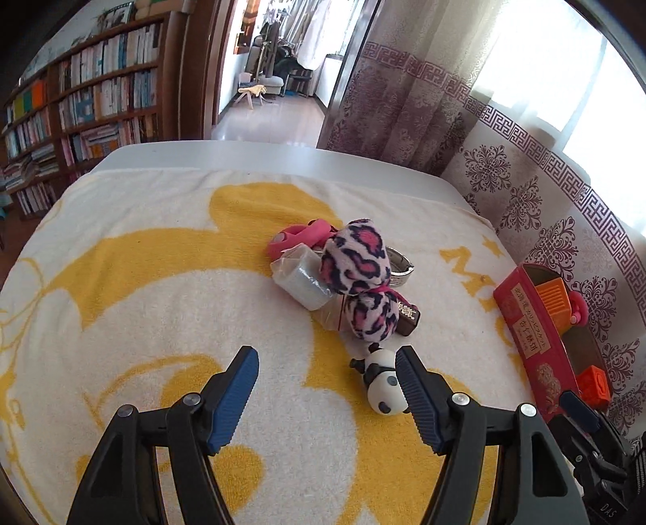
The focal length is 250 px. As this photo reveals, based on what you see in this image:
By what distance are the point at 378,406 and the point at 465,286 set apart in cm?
20.5

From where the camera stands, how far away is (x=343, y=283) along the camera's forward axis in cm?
15.8

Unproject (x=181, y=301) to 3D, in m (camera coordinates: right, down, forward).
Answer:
(-0.117, 0.014, 0.174)

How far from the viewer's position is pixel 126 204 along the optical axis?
0.22 m

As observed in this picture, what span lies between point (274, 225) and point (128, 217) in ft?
0.59

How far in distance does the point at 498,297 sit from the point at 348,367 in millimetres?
234

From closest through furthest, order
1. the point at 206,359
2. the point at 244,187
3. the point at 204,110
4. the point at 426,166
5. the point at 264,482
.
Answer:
the point at 264,482
the point at 206,359
the point at 244,187
the point at 426,166
the point at 204,110

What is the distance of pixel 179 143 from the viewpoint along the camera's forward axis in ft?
1.17

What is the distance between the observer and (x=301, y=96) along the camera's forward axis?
340.9 cm

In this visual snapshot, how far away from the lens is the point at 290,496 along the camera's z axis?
0.11m

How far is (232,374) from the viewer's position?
89 millimetres

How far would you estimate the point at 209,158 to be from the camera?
333 mm

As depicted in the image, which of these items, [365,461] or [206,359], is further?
[206,359]

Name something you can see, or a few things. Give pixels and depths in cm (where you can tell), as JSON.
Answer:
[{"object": "panda figurine", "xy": [384, 382], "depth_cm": 14.9}, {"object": "red box", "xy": [529, 323], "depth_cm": 21.9}, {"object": "small brown tile", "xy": [409, 316], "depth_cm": 19.7}, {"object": "clear plastic pouch", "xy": [305, 279]}, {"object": "desk", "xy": [259, 155], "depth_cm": 36.9}, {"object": "bookshelf", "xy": [80, 105]}]

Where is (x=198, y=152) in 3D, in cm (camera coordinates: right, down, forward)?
(-22.2, -22.7, 34.2)

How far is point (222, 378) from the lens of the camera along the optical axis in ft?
0.28

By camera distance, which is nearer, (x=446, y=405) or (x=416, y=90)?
(x=446, y=405)

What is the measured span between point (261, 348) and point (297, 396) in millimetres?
43
